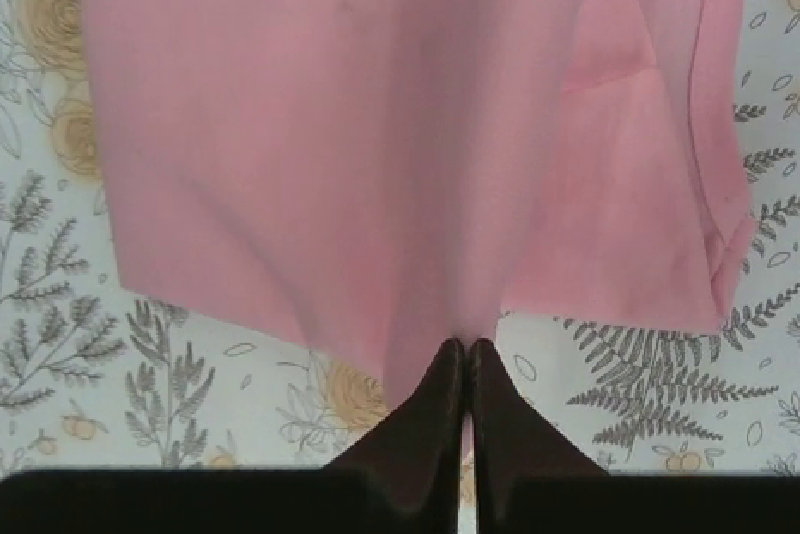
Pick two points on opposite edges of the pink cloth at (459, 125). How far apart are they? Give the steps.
Real span: about 21.7 cm
Opposite edges: (98, 125), (732, 125)
Span in the image = 732 - 98 = 634 px
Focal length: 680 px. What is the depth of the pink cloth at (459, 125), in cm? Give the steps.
Depth = focal length * real span / span in the image = 680 * 21.7 / 634 = 23.3 cm
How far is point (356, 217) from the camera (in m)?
0.238
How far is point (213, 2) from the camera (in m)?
0.220
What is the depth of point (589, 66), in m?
0.216
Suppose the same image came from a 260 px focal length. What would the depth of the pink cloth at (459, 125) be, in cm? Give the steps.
Depth = focal length * real span / span in the image = 260 * 21.7 / 634 = 8.9 cm
